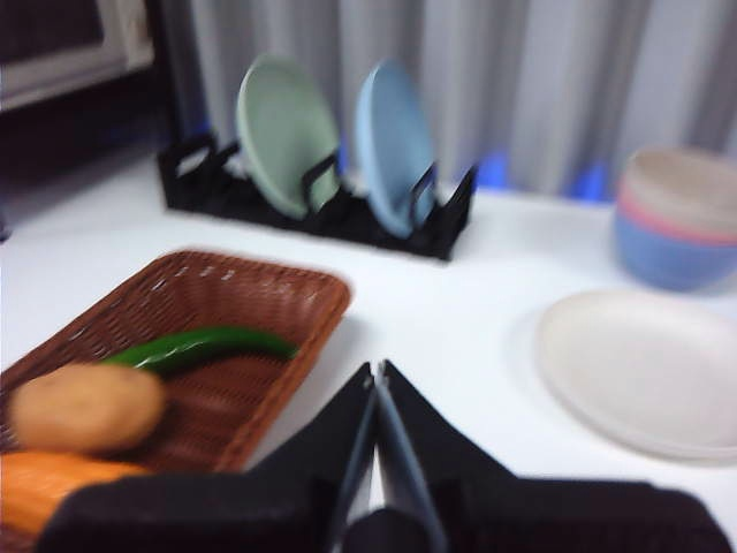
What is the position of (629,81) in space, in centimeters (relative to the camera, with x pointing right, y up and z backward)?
(33.5, 25.9, -69.6)

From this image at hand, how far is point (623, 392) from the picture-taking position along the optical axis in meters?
0.436

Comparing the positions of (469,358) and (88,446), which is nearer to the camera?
(88,446)

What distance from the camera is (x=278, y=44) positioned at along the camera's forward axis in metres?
0.776

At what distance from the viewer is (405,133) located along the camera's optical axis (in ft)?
2.232

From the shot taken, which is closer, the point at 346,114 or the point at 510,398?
the point at 510,398

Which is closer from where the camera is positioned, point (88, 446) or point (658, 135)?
point (88, 446)

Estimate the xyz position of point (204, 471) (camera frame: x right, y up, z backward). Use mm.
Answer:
(-118, -135, -357)

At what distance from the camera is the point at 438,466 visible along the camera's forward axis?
82 mm

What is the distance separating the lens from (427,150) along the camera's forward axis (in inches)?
28.41

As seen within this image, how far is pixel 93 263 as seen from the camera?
61.2 cm

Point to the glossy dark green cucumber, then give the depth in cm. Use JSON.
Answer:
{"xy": [197, 346], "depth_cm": 42.9}

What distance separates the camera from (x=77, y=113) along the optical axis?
2.444 ft

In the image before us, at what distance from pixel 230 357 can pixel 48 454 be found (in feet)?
0.520

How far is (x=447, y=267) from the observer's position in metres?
0.616

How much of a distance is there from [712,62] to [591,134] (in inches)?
6.35

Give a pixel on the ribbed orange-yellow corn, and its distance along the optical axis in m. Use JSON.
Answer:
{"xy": [59, 484], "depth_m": 0.296}

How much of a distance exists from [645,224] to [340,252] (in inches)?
13.30

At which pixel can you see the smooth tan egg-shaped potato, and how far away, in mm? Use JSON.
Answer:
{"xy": [88, 407], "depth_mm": 334}

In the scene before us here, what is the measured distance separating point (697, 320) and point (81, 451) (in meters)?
0.520
